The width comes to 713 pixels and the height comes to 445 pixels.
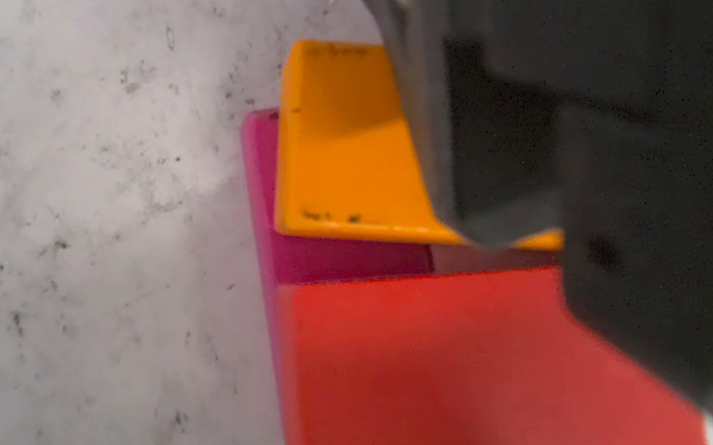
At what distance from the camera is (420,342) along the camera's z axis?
9.3cm

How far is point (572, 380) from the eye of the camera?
0.099 metres

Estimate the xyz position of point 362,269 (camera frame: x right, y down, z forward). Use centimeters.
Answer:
(0.0, 0.8, 10.5)

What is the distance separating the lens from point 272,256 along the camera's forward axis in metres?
0.103

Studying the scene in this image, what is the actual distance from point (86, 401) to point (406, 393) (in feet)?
0.199

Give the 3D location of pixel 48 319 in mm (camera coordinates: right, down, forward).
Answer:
(-61, 19, 104)

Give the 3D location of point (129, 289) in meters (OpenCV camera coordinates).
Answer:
(-0.045, 0.013, 0.109)

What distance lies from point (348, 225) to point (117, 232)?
0.049 metres

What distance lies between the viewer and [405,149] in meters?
0.094

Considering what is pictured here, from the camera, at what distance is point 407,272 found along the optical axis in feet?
0.354

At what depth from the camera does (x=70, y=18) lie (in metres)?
0.109

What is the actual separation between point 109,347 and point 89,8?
0.066 metres

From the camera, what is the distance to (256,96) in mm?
119

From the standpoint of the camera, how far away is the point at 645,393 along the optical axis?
10.2 cm

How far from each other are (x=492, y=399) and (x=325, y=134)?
0.044 m

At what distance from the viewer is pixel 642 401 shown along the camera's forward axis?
0.101 meters

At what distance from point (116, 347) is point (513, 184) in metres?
0.079

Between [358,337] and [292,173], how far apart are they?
0.082 ft
